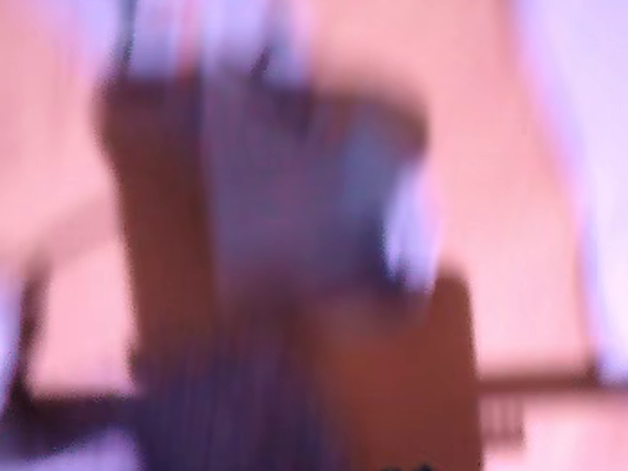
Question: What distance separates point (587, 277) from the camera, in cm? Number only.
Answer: 22.2

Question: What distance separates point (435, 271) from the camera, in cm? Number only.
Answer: 22.3

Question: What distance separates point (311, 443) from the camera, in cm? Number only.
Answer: 22.0

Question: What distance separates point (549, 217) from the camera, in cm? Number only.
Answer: 22.3

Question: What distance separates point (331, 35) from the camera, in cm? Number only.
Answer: 22.7

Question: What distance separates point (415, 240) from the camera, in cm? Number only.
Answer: 22.3

